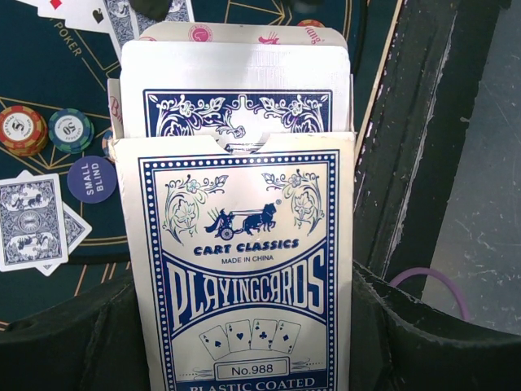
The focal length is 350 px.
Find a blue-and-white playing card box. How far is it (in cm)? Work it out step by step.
Pixel: (238, 269)
Endpoints: (131, 261), (352, 261)
Size in pixels = 352 − 131 = 221 px
Physical size ≈ 6.3 cm
Depth = focal length × physical size ÷ size in pixels = 350 × 6.3 ÷ 221 = 10.0 cm
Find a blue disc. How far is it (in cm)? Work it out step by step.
Pixel: (92, 179)
Endpoints: (91, 155), (91, 204)
Size in pixels = 204 − 155 = 49 px
Physical size ≈ 4.8 cm
Depth = focal length × physical size ÷ size in pixels = 350 × 4.8 ÷ 49 = 34.3 cm
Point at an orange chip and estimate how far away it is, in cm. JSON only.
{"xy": [21, 129], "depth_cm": 31.9}
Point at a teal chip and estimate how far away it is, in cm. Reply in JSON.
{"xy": [68, 128], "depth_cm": 33.7}
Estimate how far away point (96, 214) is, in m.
0.346
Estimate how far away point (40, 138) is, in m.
0.325
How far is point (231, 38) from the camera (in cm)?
9.5
